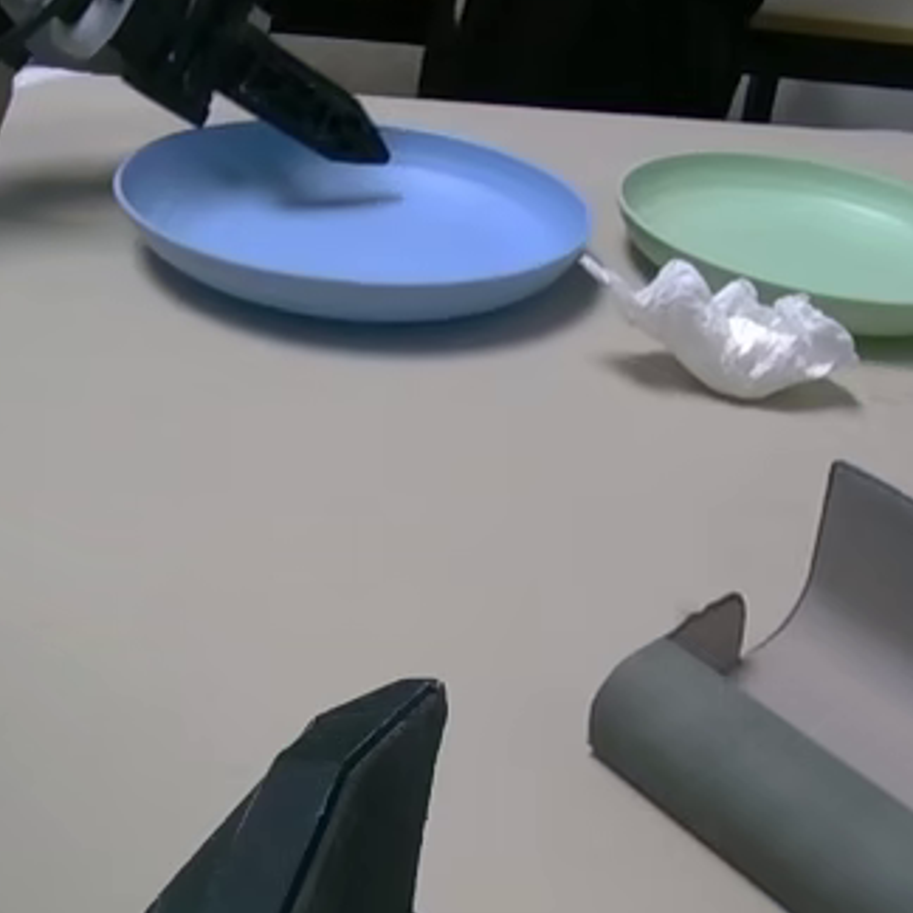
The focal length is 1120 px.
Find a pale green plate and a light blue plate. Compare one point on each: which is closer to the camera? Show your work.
Pale green plate: pixel (886, 257), depth ≈ 56.1 cm
Light blue plate: pixel (446, 232), depth ≈ 50.7 cm
Comparison: 50.7 < 56.1
Closer: light blue plate
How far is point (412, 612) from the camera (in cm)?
29.5
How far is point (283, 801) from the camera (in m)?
0.096
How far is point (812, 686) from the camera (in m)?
0.296
